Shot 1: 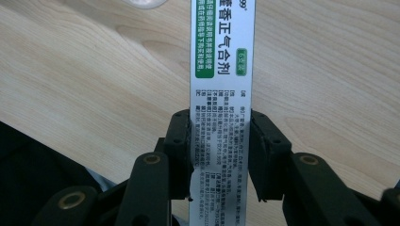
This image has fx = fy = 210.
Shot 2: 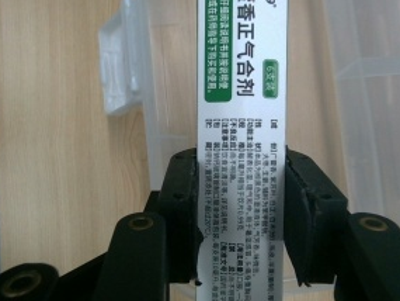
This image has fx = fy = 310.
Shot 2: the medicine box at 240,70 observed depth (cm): 9
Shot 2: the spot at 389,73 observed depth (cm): 29
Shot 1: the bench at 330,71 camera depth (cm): 18
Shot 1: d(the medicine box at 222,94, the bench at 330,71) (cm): 14
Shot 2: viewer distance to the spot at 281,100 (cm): 9
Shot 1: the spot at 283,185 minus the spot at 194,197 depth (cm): -2
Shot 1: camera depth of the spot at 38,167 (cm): 26
